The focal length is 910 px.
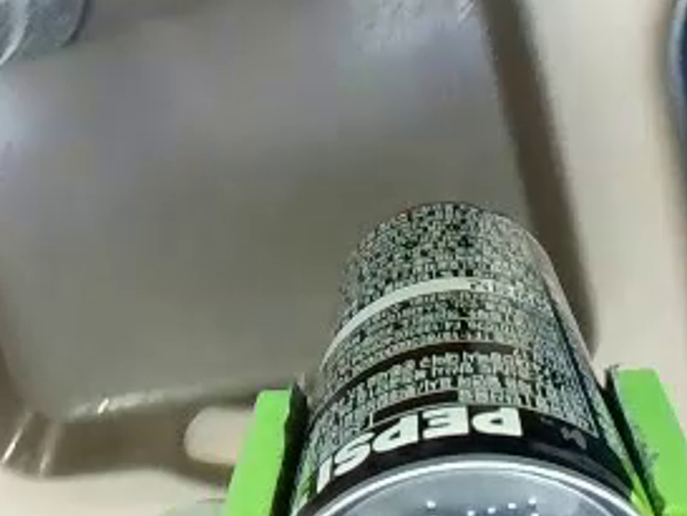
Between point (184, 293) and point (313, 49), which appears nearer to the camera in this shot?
point (313, 49)

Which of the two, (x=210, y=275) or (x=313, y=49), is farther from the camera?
(x=210, y=275)

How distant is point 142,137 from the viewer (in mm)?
375

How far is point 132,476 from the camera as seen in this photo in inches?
16.09

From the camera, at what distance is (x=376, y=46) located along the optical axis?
1.145ft

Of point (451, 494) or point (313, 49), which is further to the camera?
point (313, 49)

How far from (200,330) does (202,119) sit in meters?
0.094

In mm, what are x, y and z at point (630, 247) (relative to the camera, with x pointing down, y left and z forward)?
(-3, -118, 364)

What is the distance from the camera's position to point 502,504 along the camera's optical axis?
0.354ft

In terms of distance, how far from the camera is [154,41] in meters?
0.361

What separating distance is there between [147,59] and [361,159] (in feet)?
0.320

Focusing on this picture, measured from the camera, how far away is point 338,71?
0.354m

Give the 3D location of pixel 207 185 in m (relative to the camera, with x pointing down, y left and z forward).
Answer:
(-0.030, 0.057, 0.378)

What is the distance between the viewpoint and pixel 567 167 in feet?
1.169

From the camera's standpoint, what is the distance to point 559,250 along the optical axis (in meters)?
0.363

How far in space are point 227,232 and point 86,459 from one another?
0.132m

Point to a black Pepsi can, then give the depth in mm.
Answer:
(456, 419), 119 mm

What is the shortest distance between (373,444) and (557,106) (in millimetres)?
259
